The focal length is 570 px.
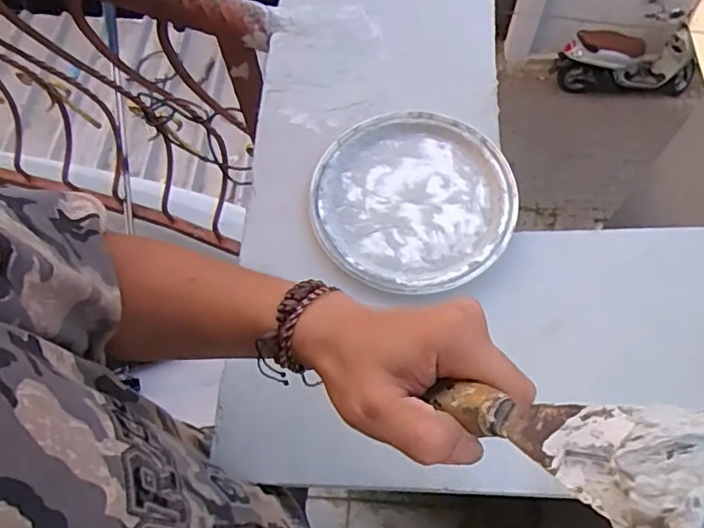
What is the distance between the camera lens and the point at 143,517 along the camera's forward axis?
0.244 m

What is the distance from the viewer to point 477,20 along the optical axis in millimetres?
593

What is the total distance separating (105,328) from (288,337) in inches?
5.01

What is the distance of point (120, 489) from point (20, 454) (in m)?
0.045

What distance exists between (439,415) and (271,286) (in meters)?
0.144

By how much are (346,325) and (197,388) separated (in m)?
0.993

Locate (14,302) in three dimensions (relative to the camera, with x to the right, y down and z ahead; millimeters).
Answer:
(-157, 18, 270)

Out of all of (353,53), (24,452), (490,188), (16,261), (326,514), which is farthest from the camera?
(326,514)

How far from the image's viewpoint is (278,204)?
1.666 ft

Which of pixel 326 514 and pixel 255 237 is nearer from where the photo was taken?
pixel 255 237

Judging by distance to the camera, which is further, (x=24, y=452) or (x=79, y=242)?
(x=79, y=242)

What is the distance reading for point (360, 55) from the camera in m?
0.573

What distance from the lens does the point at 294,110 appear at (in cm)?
54.8

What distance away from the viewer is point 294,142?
53.7cm

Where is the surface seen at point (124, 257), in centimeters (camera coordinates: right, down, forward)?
(-14.2, -0.4, 36.1)

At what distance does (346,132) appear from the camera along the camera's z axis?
53.1cm

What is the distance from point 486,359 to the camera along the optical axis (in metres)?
0.242

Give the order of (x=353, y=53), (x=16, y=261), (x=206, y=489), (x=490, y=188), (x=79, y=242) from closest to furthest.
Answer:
(x=16, y=261), (x=206, y=489), (x=79, y=242), (x=490, y=188), (x=353, y=53)

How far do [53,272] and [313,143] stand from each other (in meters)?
0.290

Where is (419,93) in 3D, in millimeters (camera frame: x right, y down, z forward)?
(67, -170, 567)

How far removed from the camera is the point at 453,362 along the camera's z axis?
244 mm

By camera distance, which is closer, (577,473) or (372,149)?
(577,473)

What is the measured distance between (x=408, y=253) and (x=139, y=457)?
277mm
